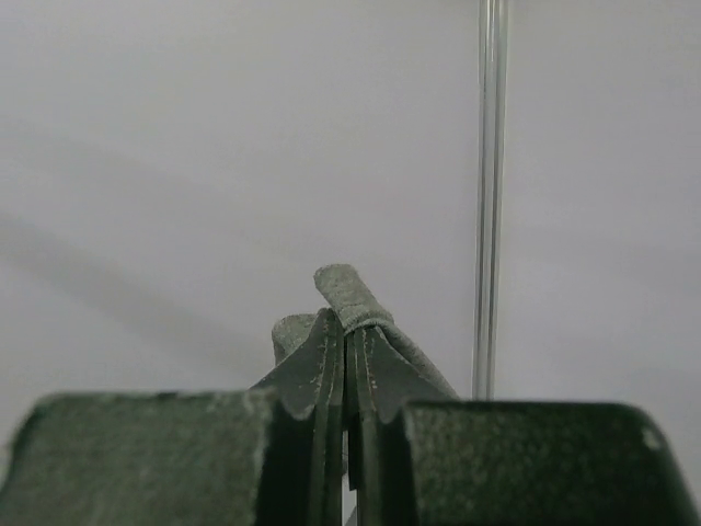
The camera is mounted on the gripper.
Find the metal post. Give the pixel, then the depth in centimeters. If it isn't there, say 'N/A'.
(489, 197), 71 centimeters
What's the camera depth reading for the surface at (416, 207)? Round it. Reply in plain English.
Somewhere near 70 centimeters.
